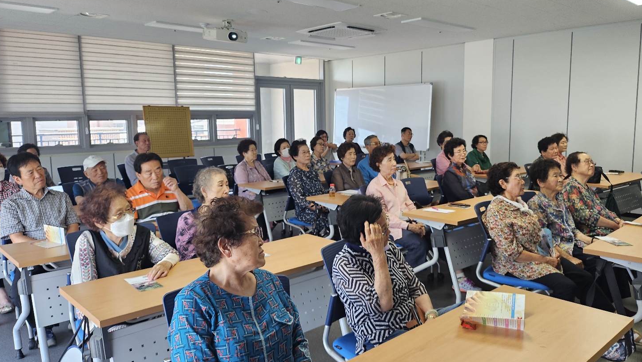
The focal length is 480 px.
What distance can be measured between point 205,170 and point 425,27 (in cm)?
569

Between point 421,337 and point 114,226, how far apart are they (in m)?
1.74

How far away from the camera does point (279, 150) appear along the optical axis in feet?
25.2

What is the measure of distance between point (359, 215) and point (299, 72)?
34.6 ft

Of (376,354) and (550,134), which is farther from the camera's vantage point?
(550,134)

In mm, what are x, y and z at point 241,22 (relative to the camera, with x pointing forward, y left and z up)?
(7522, 1245, 2476)

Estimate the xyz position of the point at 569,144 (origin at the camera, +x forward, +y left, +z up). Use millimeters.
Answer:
(8635, -4522, 659)

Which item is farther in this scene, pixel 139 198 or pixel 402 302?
pixel 139 198

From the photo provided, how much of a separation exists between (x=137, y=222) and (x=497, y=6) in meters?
5.54

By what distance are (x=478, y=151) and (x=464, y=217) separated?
4395 mm

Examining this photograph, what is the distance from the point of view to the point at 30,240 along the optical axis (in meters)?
3.75

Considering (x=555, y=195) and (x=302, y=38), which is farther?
(x=302, y=38)

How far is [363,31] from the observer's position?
8153 mm

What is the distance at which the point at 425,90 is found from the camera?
10530mm

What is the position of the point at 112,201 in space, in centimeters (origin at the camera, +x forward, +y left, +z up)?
(261, 113, -11)

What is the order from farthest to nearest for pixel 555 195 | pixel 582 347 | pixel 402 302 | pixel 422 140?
pixel 422 140 → pixel 555 195 → pixel 402 302 → pixel 582 347

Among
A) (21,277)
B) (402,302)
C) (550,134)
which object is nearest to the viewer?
(402,302)

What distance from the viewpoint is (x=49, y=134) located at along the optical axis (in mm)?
8890

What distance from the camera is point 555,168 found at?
3.68 metres

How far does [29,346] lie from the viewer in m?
3.59

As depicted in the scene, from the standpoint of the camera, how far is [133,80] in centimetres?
961

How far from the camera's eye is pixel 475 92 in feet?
32.4

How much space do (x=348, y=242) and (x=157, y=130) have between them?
326 inches
